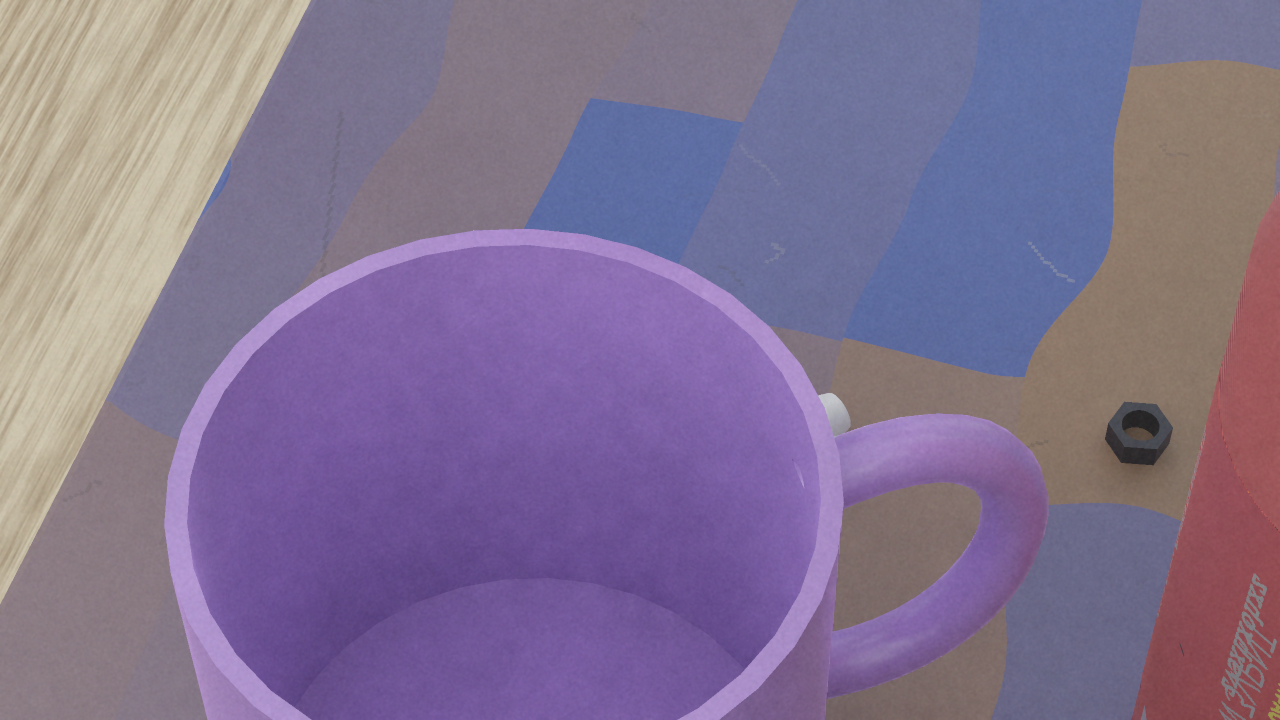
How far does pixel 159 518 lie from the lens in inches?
19.31

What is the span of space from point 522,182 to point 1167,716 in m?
0.18

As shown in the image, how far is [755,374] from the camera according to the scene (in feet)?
1.32

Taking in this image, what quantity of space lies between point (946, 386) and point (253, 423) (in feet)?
0.48

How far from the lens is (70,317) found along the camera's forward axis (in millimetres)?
1433

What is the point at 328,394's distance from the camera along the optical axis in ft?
1.38

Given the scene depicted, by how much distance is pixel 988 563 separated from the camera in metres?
0.43

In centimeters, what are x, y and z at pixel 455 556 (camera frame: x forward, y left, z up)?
(46.9, 3.0, -3.2)

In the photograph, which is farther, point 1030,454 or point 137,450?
point 137,450

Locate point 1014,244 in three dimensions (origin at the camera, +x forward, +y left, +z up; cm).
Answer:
(52.6, -6.8, 2.1)

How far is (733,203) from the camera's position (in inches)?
20.94

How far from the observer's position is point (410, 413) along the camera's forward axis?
435 mm

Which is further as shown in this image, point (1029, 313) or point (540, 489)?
point (1029, 313)

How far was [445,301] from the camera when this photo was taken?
41.7cm

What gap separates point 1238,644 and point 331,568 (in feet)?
0.49

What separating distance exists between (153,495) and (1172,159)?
0.20 m

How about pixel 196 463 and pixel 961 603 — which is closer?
pixel 196 463

